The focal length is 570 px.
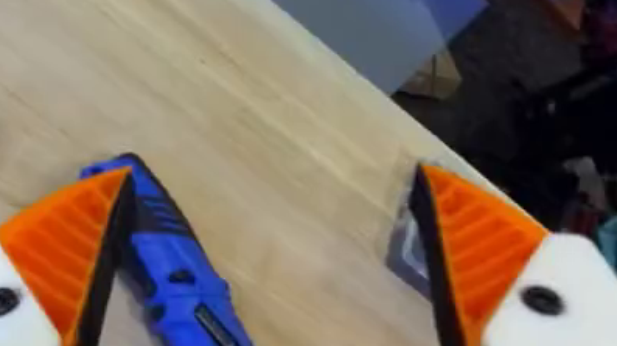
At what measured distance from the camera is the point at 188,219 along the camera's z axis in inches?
16.00

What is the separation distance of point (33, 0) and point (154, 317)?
0.799 ft

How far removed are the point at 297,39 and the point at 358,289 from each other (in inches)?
9.59

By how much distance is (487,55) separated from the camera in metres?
2.671

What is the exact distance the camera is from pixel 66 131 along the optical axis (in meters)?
0.373

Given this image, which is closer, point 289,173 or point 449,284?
point 449,284

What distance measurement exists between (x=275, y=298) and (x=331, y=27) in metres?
1.247

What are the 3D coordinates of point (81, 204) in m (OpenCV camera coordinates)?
(-0.063, 0.009, 0.154)

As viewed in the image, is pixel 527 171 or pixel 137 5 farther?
pixel 527 171

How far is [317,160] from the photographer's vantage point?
0.506 meters

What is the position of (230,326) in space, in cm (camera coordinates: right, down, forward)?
(-4.7, 9.3, 34.6)

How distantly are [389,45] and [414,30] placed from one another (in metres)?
0.082

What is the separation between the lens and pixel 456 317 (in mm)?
126

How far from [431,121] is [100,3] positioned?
188.0 cm

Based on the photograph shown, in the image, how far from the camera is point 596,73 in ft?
8.031

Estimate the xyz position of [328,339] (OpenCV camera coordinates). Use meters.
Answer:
(0.014, 0.126, 0.443)

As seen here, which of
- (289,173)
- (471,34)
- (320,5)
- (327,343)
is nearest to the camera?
(327,343)

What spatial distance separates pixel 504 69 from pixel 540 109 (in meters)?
0.272

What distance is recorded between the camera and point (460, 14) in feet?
4.929

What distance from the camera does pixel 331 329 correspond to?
0.449 meters

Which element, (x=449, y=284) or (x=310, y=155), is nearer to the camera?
(x=449, y=284)

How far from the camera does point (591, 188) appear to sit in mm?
2168

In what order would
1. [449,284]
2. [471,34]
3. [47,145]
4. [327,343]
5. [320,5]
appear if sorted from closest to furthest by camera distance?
[449,284] → [47,145] → [327,343] → [320,5] → [471,34]
